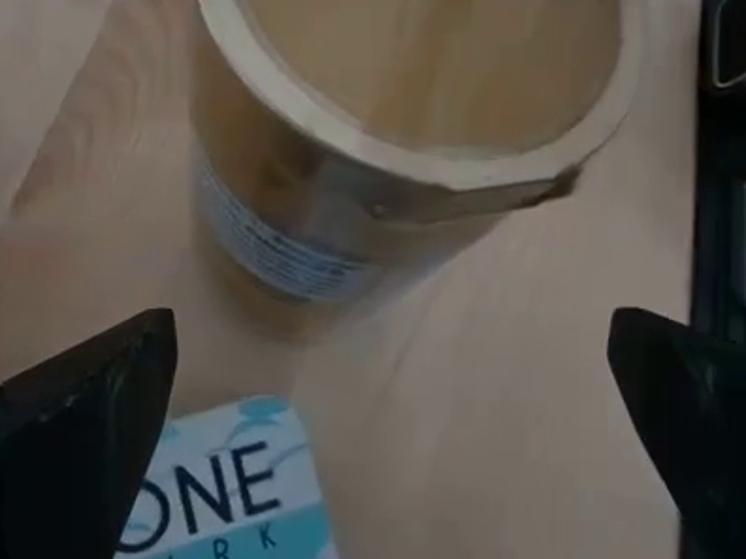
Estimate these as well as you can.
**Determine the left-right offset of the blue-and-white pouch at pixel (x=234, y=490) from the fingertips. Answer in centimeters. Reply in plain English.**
Just about 3.5 cm to the left.

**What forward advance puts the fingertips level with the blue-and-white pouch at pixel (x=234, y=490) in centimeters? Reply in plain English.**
Still 1.7 cm.

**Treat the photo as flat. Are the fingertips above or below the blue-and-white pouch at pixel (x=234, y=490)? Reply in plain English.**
In the photo, the fingertips are above the blue-and-white pouch at pixel (x=234, y=490).

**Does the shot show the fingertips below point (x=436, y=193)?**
Yes.

